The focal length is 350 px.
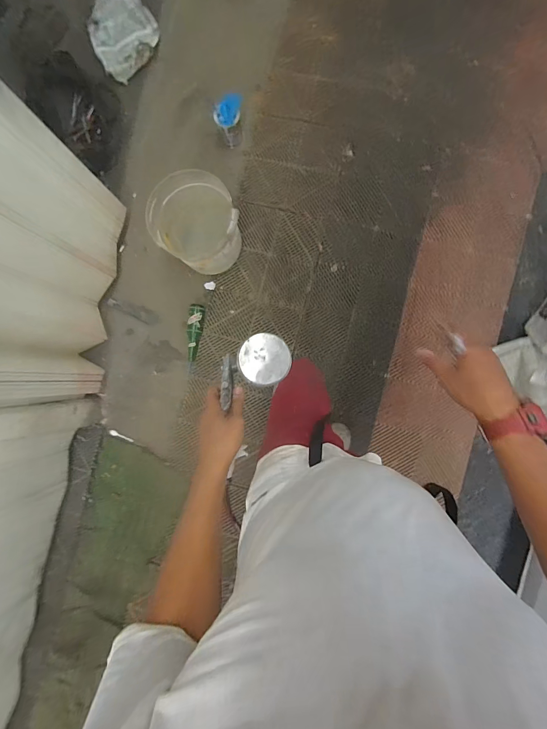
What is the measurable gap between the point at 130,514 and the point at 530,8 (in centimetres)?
265.1

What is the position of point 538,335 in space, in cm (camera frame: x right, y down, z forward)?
(96.1, -10.5, 127.2)

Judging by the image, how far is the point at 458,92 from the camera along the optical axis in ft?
5.168

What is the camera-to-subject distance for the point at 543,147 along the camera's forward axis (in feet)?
5.042

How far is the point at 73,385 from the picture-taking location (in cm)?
136.5

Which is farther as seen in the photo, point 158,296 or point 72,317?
point 158,296

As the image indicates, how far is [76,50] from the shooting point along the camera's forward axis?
5.017 feet

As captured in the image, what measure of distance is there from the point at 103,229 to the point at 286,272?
75.5 centimetres

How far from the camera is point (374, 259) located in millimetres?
1509

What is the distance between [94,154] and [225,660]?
192.5 cm

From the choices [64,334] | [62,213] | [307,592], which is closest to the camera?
[307,592]

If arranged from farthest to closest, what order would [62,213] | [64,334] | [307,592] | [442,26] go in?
[442,26], [64,334], [62,213], [307,592]

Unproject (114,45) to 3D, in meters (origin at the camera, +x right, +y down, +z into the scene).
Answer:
(-0.711, -1.424, 1.563)

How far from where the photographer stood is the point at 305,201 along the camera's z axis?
1.558 meters

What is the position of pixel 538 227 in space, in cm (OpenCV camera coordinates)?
(112.8, -58.5, 149.2)

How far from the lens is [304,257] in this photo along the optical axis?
1548 mm

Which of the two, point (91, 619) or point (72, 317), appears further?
point (91, 619)

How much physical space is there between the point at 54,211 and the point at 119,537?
1249 millimetres

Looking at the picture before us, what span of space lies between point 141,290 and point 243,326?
0.503 metres

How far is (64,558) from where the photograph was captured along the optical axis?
1.479 metres

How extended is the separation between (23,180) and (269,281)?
0.899 meters

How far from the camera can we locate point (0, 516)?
1.154 metres

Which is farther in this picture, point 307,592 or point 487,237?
point 487,237
